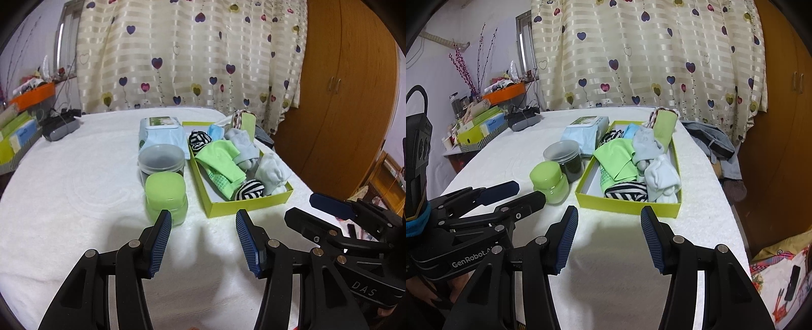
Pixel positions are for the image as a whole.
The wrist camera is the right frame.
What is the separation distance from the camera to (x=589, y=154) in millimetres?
310

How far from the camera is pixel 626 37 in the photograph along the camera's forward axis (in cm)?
54.5

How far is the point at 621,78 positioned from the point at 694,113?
18.96 inches

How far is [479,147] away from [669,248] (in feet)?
2.496

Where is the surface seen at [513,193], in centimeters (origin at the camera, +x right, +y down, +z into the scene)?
(-11.8, 2.8, 17.0)

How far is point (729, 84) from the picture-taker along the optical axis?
59.1 cm

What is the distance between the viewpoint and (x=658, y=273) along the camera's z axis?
148 millimetres

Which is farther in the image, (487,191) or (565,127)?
(565,127)

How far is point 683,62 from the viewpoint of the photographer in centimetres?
62.9

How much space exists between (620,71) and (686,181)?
69.9 centimetres

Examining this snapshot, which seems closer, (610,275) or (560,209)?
(610,275)

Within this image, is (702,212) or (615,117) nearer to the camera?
(702,212)

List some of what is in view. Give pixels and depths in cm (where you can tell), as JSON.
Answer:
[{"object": "yellow-green box", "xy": [627, 203], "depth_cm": 20.4}, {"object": "clear-lidded jar", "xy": [565, 159]}, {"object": "green-lidded jar", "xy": [549, 181], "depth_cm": 21.9}, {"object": "green sock", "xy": [615, 161], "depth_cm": 26.2}, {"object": "white sock", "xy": [663, 175], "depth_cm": 18.6}]

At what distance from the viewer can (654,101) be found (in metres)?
0.780

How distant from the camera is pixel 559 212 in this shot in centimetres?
23.6

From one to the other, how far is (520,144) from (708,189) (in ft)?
1.759

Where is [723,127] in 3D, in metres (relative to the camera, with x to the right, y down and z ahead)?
(0.742, -0.271, 0.772)

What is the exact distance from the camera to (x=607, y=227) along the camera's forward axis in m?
0.208
